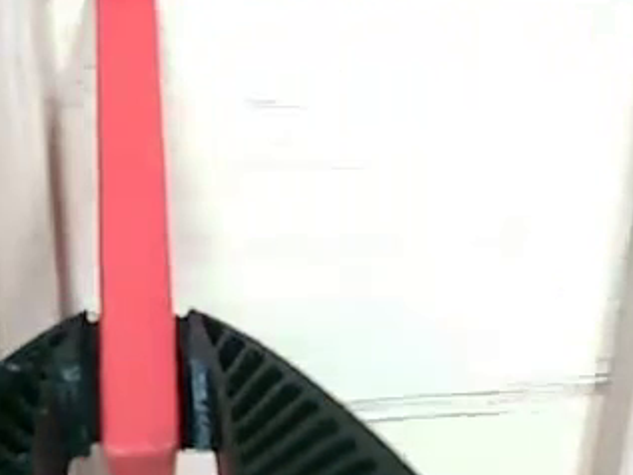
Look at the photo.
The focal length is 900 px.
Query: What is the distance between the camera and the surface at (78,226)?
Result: 135 mm
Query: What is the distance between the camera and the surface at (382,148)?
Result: 146 mm
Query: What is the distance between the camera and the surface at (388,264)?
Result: 154 mm
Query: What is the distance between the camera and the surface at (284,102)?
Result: 138 mm
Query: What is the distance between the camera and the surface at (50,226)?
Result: 132 mm
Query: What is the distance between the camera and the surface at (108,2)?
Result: 122 mm
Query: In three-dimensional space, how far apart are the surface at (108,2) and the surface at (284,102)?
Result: 31 mm
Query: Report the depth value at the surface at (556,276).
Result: 165 mm
